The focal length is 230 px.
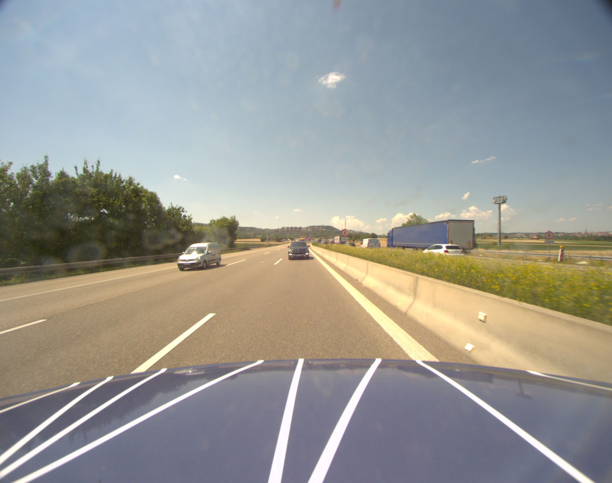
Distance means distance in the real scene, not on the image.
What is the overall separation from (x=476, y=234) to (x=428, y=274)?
2086 centimetres

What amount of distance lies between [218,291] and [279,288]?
2.17m

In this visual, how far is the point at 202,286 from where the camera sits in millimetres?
9131

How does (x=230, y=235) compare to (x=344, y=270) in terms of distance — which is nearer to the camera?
(x=344, y=270)

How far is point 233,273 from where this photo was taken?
12908mm

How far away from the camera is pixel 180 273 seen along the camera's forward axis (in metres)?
13.5

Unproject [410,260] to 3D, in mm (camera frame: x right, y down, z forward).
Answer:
(3316, 620, 7341)

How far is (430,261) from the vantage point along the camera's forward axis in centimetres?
649

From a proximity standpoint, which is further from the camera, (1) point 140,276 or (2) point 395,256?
(1) point 140,276

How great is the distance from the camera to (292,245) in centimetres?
2230

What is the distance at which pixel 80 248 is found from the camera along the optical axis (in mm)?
16606

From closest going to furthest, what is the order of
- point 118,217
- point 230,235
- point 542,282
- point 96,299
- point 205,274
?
1. point 542,282
2. point 96,299
3. point 205,274
4. point 118,217
5. point 230,235

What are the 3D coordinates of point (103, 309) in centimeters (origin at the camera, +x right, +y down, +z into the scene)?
(-562, 187, 618)

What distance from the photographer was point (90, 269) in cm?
1471

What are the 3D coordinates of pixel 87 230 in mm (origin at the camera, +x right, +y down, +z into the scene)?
(-16237, -793, 16682)

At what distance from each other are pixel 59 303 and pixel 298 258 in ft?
49.5

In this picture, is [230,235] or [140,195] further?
[230,235]

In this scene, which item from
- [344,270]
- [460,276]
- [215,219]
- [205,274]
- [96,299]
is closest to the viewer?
[460,276]

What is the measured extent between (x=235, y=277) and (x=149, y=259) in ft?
44.6

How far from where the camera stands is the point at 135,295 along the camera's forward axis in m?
7.75

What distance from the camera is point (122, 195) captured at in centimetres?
2117

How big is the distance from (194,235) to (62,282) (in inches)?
995

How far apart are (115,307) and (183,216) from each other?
105 feet
